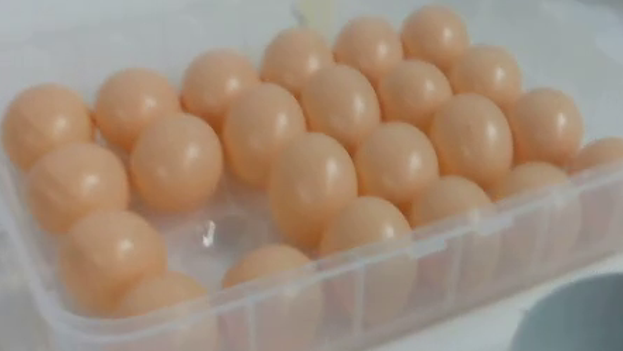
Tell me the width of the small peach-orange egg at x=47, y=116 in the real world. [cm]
Maybe 4.5 cm.
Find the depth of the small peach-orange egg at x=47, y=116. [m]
Depth: 0.422 m.
